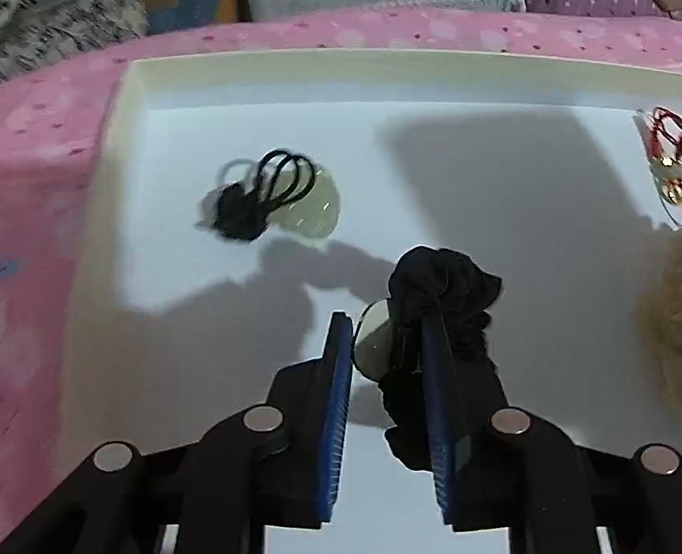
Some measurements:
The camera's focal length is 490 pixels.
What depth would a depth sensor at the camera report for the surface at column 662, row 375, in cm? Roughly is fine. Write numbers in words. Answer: seventeen centimetres
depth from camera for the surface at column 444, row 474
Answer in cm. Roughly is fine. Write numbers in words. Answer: seven centimetres
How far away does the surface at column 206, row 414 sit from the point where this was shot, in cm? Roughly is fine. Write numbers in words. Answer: seventeen centimetres
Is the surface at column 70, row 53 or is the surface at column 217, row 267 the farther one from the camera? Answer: the surface at column 70, row 53
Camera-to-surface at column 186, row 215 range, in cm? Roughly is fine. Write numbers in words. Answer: twenty centimetres
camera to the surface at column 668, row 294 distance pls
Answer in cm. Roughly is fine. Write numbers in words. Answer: seventeen centimetres
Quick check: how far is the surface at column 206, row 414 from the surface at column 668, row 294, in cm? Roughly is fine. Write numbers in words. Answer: nineteen centimetres
